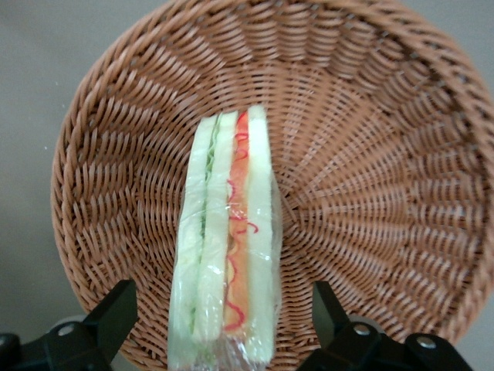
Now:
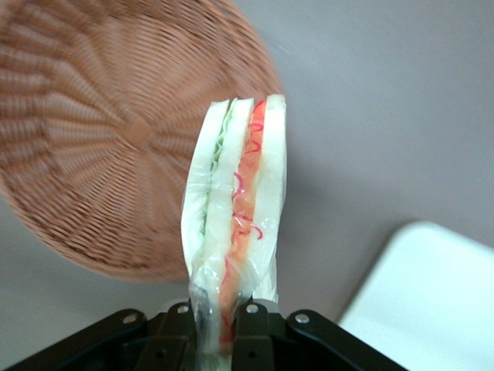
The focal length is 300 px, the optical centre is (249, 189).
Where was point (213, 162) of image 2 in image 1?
moved
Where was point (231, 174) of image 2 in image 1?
moved
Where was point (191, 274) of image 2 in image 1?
moved
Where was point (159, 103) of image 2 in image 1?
[307, 182]
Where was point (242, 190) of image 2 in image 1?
moved
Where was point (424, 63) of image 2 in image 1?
out of view
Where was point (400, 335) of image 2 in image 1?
out of view
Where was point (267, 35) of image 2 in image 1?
hidden
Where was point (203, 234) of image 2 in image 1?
moved
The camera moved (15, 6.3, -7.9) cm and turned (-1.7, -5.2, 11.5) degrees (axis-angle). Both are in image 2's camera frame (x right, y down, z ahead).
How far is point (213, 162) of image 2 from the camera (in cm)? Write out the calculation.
Same point in image 1: it moved, so can't triangulate
Estimated depth ≈ 14.7 cm
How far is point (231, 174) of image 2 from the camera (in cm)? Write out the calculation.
Same point in image 1: it moved, so can't triangulate
Estimated depth ≈ 14.1 cm
